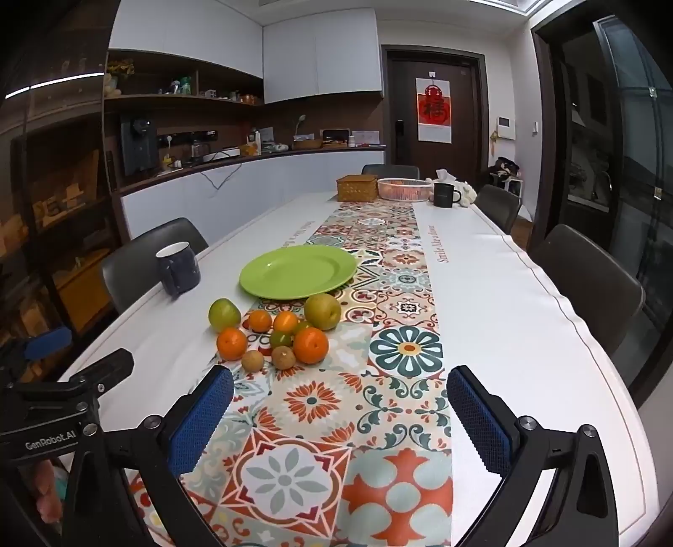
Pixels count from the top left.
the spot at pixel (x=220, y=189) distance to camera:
1.327 m
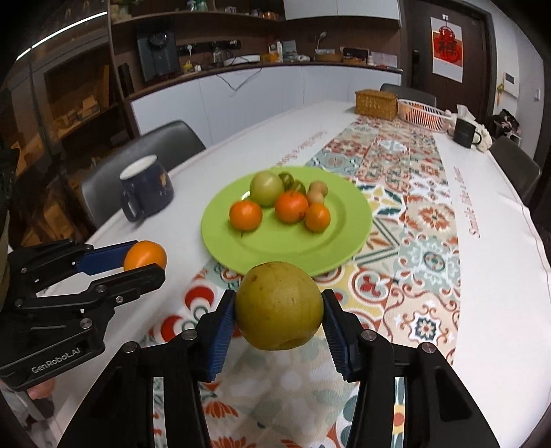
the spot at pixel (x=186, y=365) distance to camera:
0.056 m
